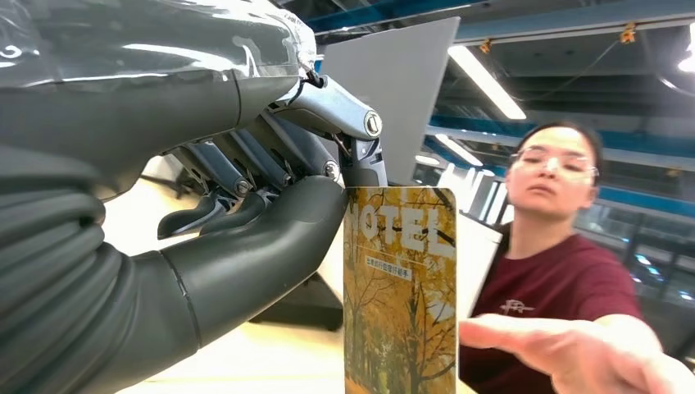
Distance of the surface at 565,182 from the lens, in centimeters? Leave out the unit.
66.2

